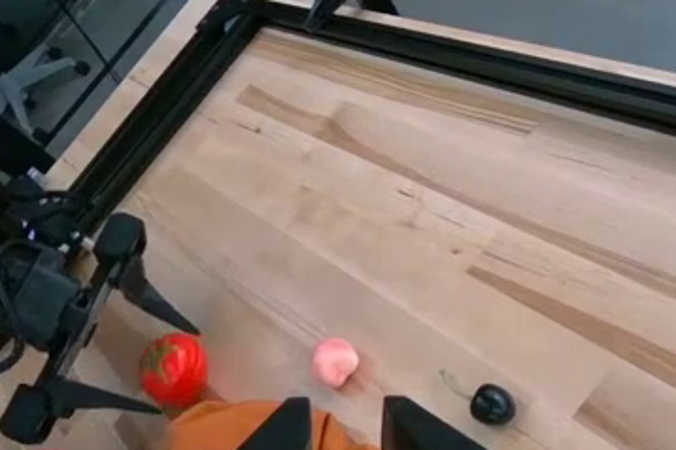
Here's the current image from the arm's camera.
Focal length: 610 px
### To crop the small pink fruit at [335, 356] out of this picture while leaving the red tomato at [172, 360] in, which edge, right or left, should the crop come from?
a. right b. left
a

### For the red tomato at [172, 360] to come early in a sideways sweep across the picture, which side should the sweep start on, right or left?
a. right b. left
b

